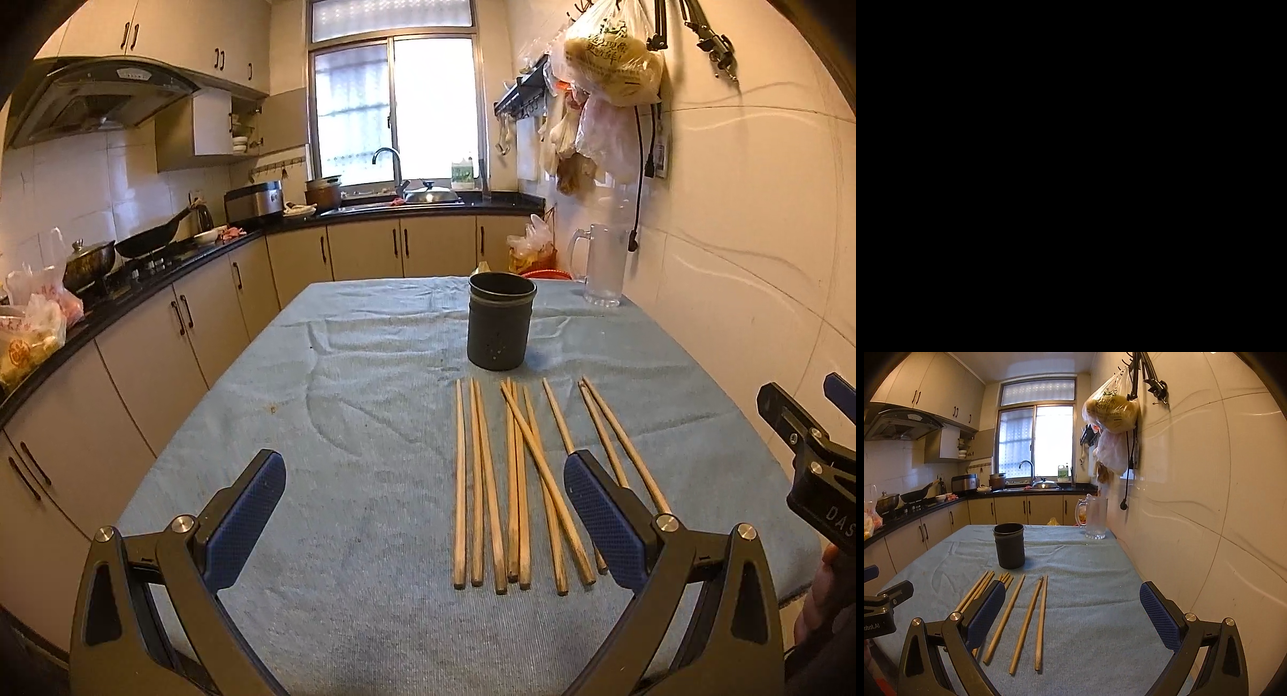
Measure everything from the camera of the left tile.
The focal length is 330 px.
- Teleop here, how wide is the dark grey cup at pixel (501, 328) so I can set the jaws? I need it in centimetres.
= 7.4
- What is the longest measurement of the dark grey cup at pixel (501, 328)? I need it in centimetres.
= 12.6
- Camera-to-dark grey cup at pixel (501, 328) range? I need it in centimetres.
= 36.5
